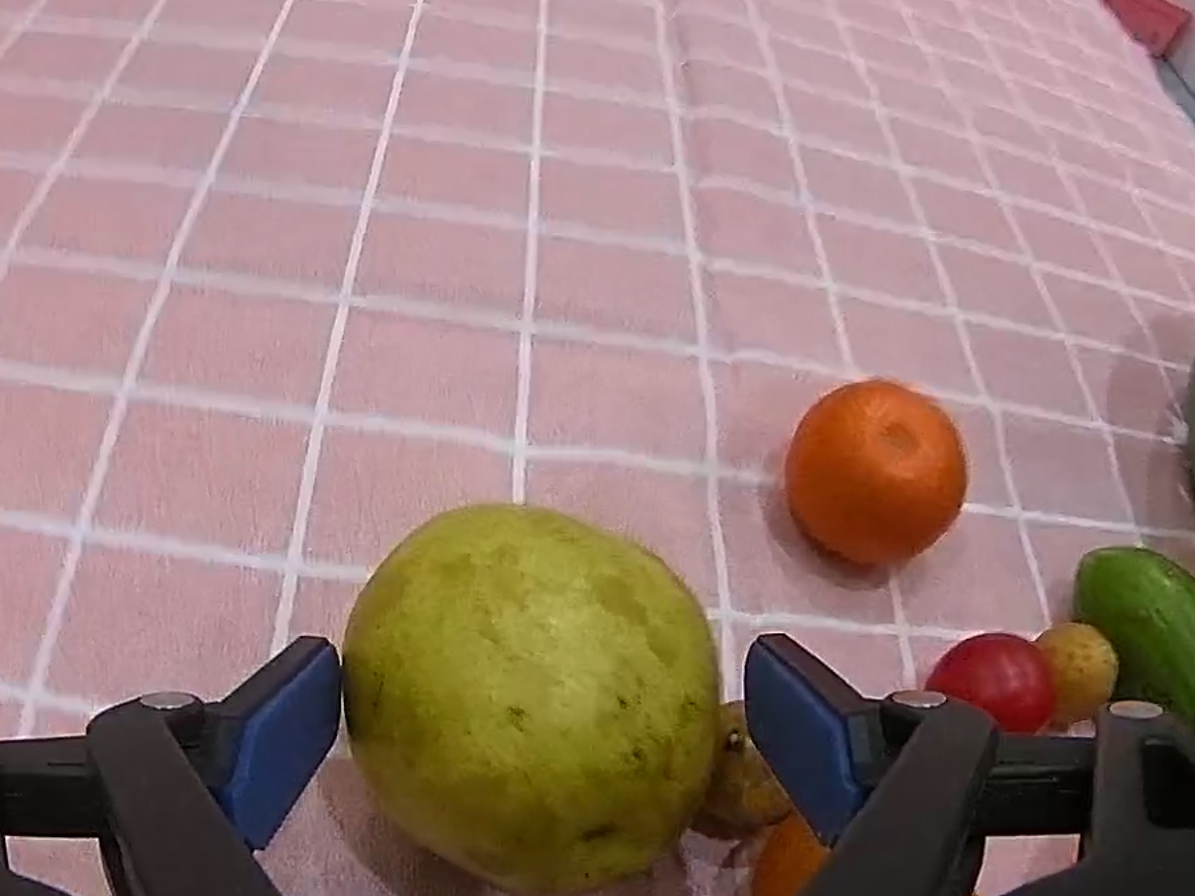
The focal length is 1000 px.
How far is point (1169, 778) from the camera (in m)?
0.079
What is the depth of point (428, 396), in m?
0.233
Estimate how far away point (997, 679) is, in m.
0.191
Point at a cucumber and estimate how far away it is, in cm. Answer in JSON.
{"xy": [1191, 663], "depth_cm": 19.4}
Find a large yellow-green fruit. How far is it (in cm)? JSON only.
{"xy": [533, 675], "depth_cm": 13.3}
